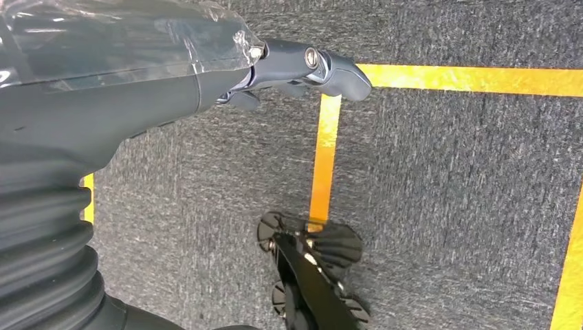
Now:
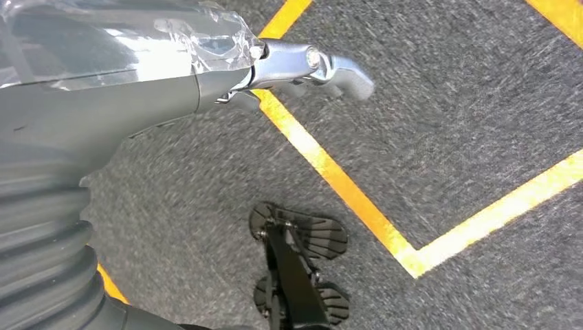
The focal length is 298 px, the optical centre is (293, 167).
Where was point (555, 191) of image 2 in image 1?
out of view
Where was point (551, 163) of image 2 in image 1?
out of view
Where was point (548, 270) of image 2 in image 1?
out of view
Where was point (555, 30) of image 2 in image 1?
out of view
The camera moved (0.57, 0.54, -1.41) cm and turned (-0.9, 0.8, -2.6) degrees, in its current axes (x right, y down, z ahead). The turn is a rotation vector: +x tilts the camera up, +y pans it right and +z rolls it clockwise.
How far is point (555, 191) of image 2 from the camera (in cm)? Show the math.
Match in image 1: out of view, so can't triangulate
Estimated depth ≈ 39.9 cm
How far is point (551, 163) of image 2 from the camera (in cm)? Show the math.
Match in image 1: out of view, so can't triangulate
Estimated depth ≈ 39.4 cm
